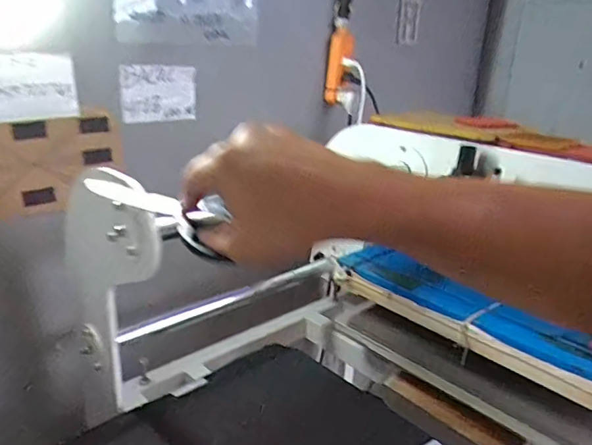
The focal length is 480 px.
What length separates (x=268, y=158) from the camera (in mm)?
293

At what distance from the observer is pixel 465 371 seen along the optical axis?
33.91 inches

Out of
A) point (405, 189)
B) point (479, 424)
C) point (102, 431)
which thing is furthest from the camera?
point (479, 424)

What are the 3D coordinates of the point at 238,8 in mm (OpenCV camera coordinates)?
(-116, -431, 971)

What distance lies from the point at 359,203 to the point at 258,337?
35.57 inches

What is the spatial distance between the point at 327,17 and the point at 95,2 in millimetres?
582

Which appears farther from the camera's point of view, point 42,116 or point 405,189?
point 42,116

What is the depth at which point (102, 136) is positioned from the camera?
34.67 inches

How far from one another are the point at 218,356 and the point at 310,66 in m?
0.73

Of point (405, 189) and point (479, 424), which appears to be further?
point (479, 424)

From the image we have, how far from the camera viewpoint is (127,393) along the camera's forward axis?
959 mm

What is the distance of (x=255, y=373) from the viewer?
84.9 centimetres

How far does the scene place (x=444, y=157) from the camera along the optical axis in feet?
3.10

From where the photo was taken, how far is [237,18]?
1002mm

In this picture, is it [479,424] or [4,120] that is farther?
[479,424]

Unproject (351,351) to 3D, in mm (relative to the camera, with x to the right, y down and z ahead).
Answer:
(131, 304, 1139)

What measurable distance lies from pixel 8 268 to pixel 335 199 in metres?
0.79

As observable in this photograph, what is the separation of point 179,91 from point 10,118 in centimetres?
31.4

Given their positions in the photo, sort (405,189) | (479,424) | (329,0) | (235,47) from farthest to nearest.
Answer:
(329,0) > (235,47) > (479,424) > (405,189)

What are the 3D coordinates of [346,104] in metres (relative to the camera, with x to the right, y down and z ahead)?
(0.135, -0.312, 1.274)

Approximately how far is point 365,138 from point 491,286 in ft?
2.65

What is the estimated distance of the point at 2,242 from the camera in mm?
830

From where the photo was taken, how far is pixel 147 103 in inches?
36.81
